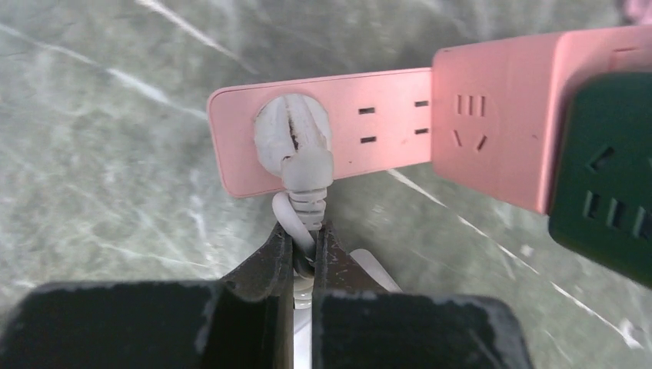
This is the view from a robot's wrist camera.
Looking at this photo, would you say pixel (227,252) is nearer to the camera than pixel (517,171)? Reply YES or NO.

NO

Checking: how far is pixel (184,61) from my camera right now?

17.6 cm

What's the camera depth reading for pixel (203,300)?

3.5 cm

